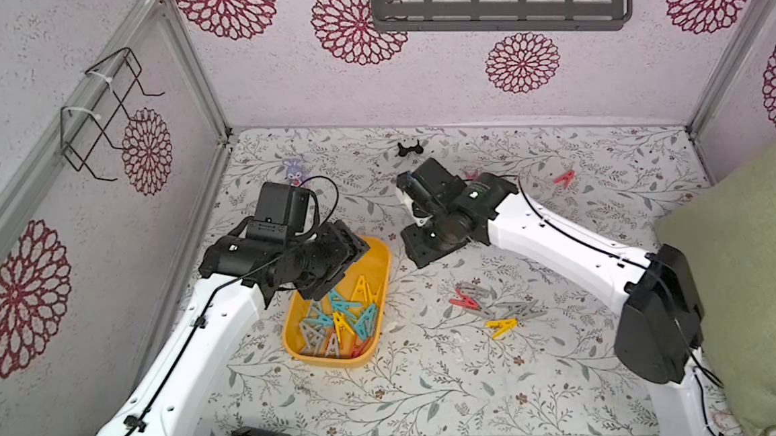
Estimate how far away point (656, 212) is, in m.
1.084
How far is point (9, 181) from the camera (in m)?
0.657
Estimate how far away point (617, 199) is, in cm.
111.4
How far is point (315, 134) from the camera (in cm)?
123.4
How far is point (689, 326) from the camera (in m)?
0.540
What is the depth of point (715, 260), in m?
0.845
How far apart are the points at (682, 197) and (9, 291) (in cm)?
119.9
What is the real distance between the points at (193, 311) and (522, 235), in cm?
35.8
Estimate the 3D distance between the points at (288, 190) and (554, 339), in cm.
56.5
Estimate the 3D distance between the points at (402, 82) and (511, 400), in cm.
72.2
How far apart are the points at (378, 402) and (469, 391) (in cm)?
15.3
